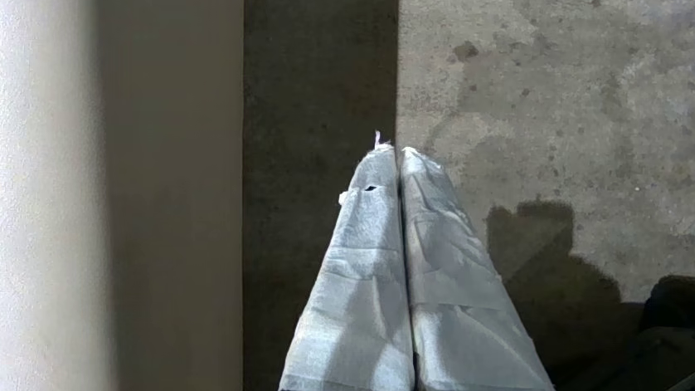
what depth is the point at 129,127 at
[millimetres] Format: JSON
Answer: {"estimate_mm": 170}
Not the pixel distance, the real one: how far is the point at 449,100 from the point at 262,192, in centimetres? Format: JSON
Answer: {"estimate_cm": 21.9}
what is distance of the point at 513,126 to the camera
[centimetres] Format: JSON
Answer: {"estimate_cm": 56.1}
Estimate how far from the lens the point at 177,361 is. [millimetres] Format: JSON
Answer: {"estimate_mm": 220}
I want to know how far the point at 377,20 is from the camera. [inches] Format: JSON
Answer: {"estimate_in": 21.7}
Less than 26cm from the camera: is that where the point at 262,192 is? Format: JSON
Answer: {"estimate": false}
